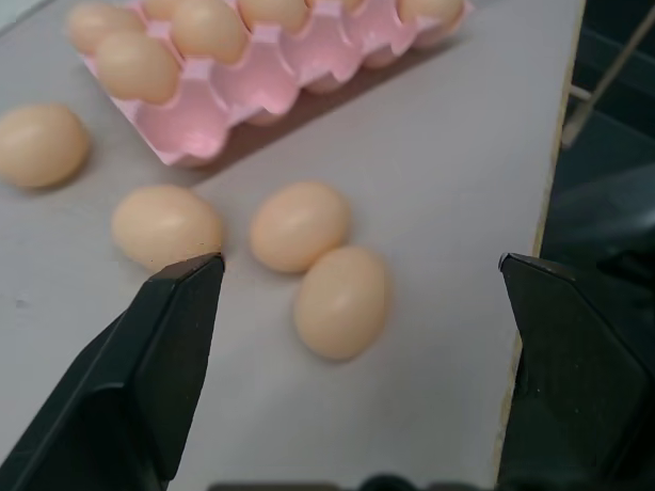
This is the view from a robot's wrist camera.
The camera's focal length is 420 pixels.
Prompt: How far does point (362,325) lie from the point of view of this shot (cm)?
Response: 16.1 cm

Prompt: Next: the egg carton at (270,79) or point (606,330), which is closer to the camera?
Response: point (606,330)

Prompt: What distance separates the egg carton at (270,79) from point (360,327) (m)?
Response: 0.154 m

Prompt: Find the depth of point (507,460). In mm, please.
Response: 163 mm

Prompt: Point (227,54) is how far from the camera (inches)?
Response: 9.2 in

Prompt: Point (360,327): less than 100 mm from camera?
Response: no

